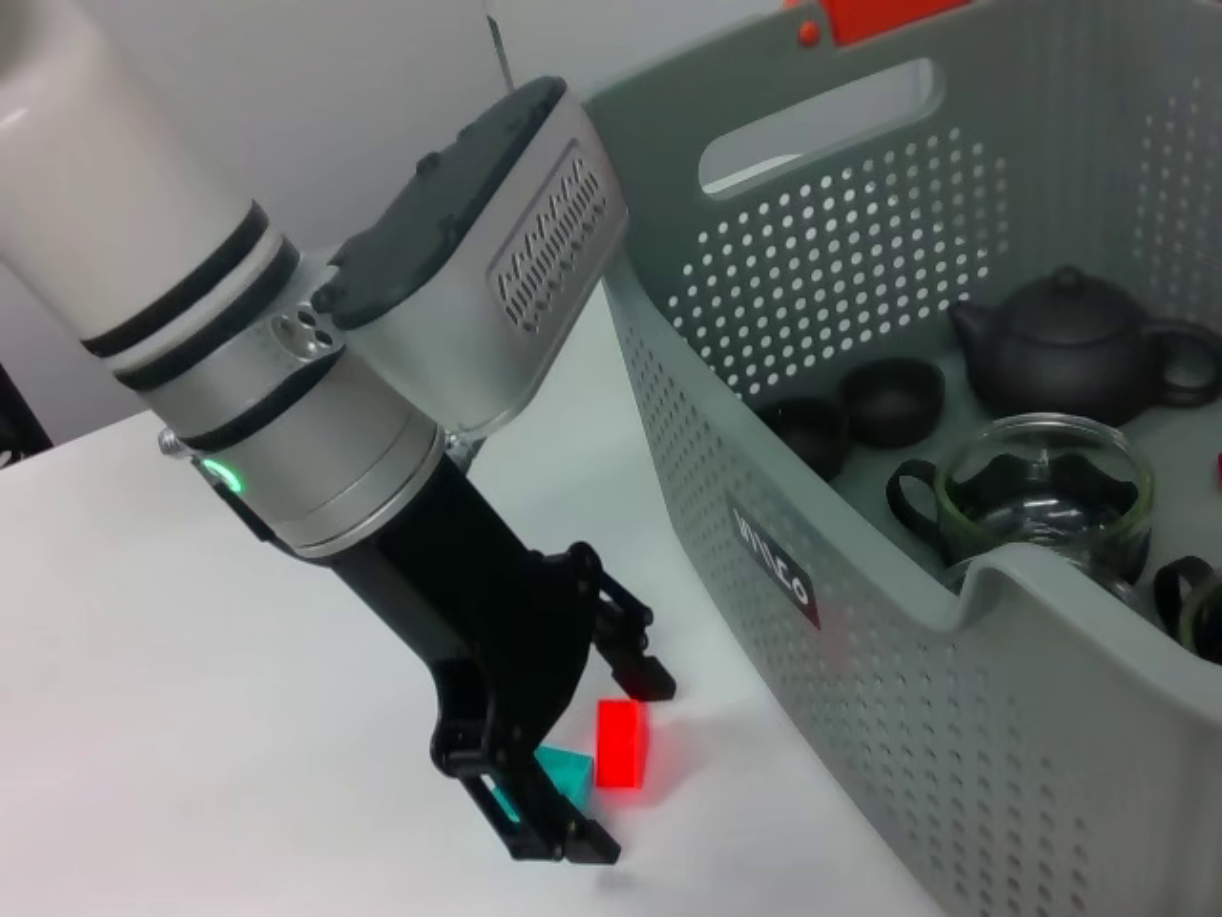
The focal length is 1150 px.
**Question:** If the black teapot were pulled directly toward the red block at 615,742, would it move to the left or right in the image?
(A) right
(B) left
**Answer:** (B)

**Question:** Turn this photo 90° to the right: does the black teapot end up above or below the red block at 615,742?
(A) above
(B) below
**Answer:** (B)

**Question:** Would pulling the grey-green storage bin at 869,669 to the right bring it closer to the centre of the photo?
(A) no
(B) yes
**Answer:** (A)

